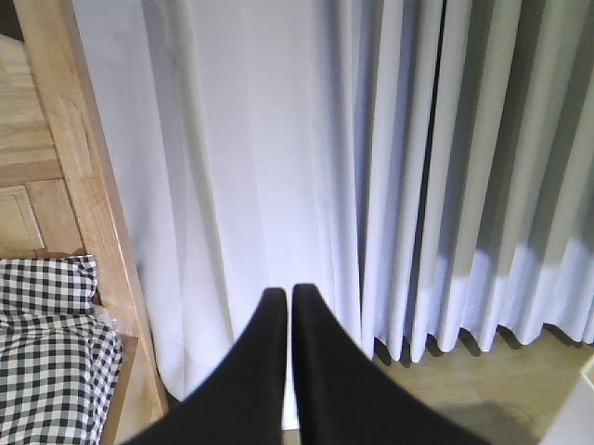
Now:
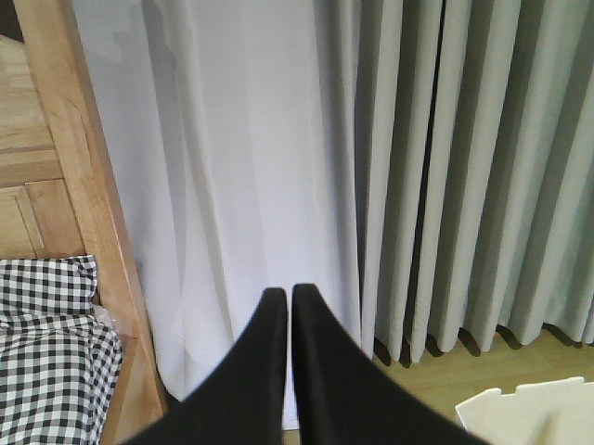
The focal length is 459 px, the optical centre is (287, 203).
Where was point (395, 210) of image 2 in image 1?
[396, 211]
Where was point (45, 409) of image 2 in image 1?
[45, 409]
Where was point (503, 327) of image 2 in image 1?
[503, 327]
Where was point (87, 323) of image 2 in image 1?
[87, 322]
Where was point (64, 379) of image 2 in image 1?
[64, 379]
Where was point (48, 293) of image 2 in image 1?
[48, 293]
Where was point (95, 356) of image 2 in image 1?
[95, 356]
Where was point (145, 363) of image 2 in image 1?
[145, 363]
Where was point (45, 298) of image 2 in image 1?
[45, 297]
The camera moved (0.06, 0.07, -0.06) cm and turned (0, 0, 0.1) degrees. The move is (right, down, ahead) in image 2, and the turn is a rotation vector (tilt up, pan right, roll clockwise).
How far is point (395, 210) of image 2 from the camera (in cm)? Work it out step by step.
Match in image 1: (396, 211)
Lens distortion: small
Without the rotation = (396, 211) rotated by (0, 0, -0.1) degrees = (396, 211)
Parallax in x = 396 - 395 = 1 px, too small to triangulate
Depth by eye ~ 111.6 cm
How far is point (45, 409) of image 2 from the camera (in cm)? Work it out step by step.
Match in image 1: (45, 409)
Lens distortion: small
Without the rotation = (45, 409) rotated by (0, 0, -0.1) degrees = (45, 409)
Parallax in x = 45 - 45 = 0 px, too small to triangulate
Depth by eye ~ 59.9 cm
